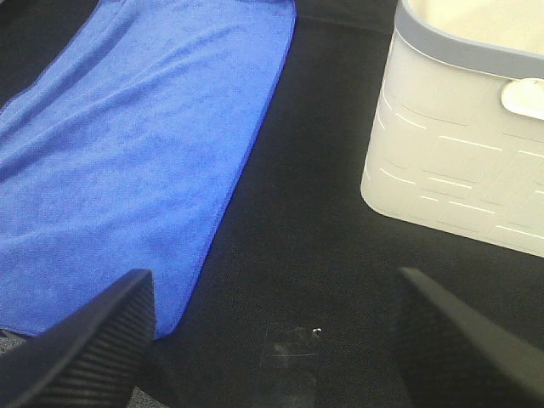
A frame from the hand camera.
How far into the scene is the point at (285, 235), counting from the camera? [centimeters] Its depth is about 41.3 centimeters.
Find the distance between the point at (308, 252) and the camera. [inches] The camera is 15.9 inches from the point at (308, 252).
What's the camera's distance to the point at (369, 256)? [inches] Around 15.9 inches.
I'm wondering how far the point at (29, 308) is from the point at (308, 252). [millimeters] ~241 millimeters
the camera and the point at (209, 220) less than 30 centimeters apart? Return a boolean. false
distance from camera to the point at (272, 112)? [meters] Approximately 0.524 meters.
